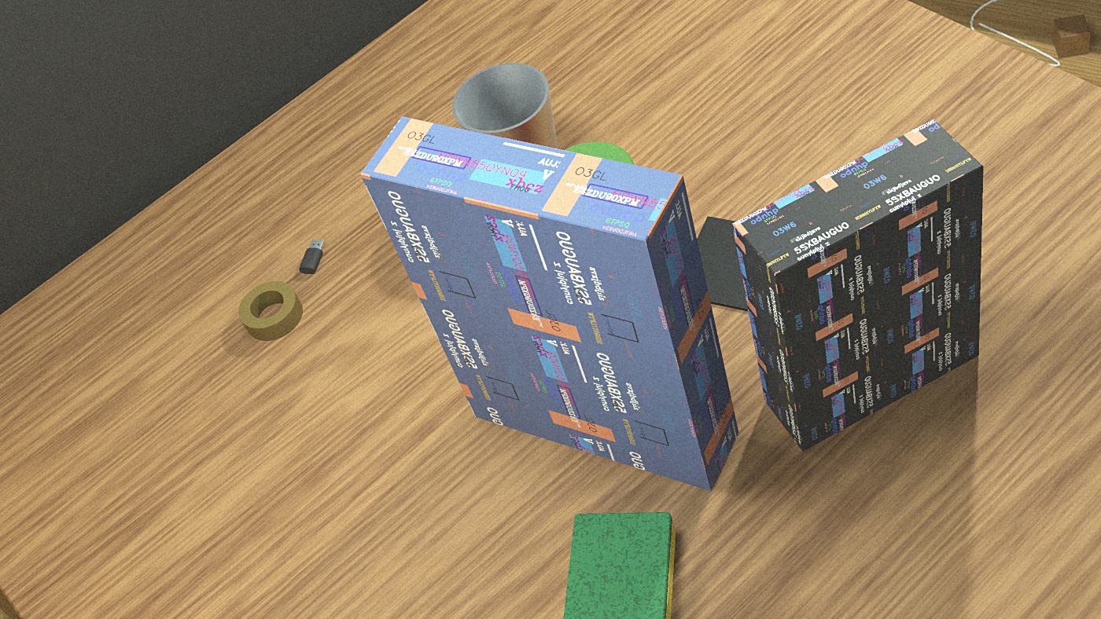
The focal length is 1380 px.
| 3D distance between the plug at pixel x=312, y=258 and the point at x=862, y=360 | 54 centimeters. |
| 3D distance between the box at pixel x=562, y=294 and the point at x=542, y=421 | 20 centimeters. |
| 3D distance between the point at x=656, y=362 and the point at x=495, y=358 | 15 centimeters. |
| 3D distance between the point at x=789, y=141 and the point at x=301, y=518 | 55 centimeters. |
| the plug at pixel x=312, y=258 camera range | 129 centimeters. |
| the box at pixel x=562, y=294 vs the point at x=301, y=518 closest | The box at pixel x=562, y=294. |
